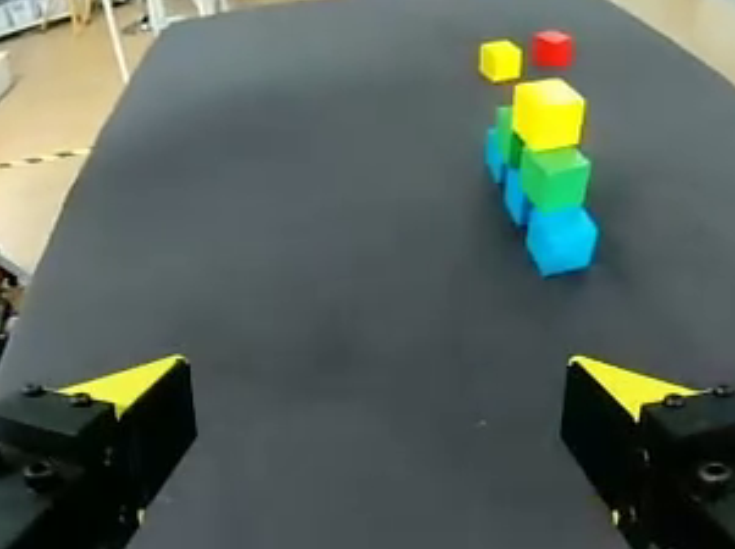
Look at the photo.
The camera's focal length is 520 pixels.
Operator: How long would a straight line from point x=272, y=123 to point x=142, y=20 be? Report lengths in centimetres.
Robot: Just about 342.4 centimetres.
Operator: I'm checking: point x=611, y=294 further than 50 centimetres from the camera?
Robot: No
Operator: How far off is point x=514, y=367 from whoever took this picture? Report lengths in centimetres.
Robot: 24.8 centimetres.
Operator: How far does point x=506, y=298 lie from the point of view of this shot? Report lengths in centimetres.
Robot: Roughly 28.0 centimetres from the viewpoint.
